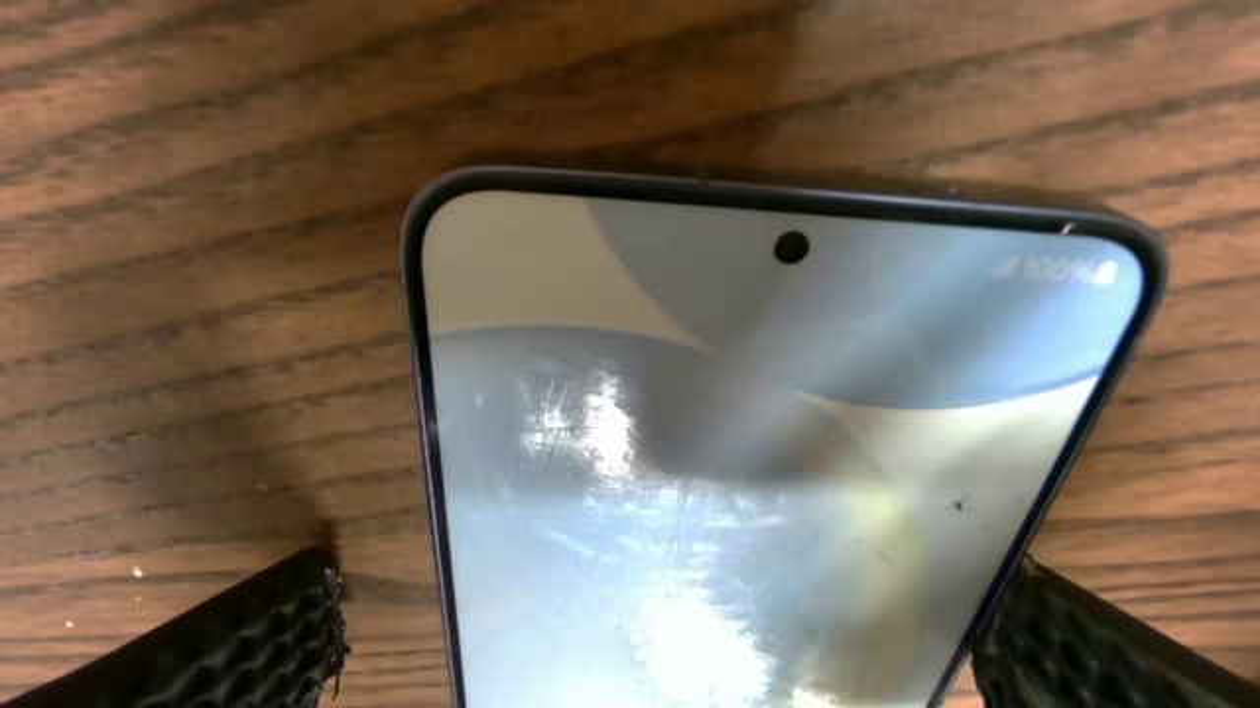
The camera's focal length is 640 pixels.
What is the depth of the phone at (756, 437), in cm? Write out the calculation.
Actual size ≈ 8.3 cm
Edges: (422, 437), (1083, 437)
Size in the image = 1083 - 422 = 661 px
Depth = focal length × actual size / size in the image = 640 × 8.3 / 661 = 8.0 cm
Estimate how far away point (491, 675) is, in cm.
10.3
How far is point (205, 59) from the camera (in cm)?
6.0
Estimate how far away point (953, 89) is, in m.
0.062
